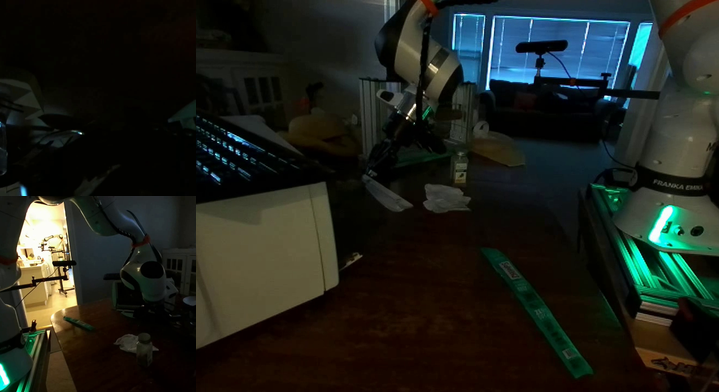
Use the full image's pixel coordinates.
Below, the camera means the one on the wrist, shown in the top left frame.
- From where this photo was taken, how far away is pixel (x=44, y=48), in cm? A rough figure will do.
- Approximately 17cm.
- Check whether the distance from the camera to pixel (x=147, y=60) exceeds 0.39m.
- No
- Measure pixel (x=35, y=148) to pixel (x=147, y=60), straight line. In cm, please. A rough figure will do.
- Approximately 23cm.
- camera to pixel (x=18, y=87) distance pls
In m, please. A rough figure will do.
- Pixel (x=18, y=87) sits about 0.17m away.
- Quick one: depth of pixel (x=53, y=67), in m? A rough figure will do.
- I'd estimate 0.19m.
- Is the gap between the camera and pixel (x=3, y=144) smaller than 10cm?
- No
